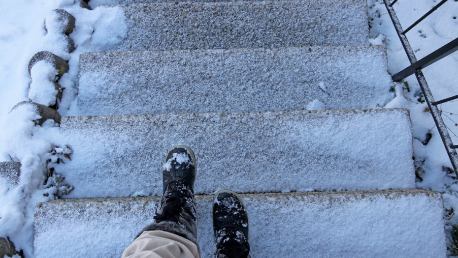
| gripper opening for the black boot @ (x=178, y=195) | 0.094 m |
| the khaki pant leg @ (x=160, y=246) vs the black boot @ (x=178, y=195) nearer camera | the khaki pant leg |
| the concrete step @ (x=242, y=151) length estimate | 1.176 m |
